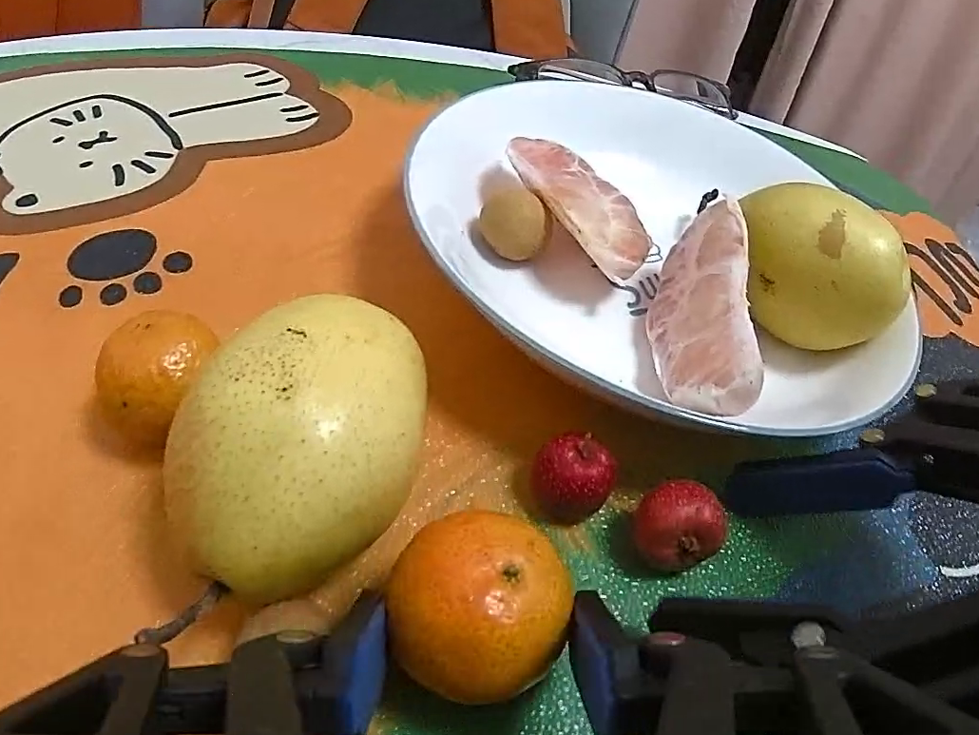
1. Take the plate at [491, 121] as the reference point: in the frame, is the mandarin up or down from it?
down
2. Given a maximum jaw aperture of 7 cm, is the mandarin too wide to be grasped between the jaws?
no
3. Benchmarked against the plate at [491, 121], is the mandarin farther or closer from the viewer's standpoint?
closer
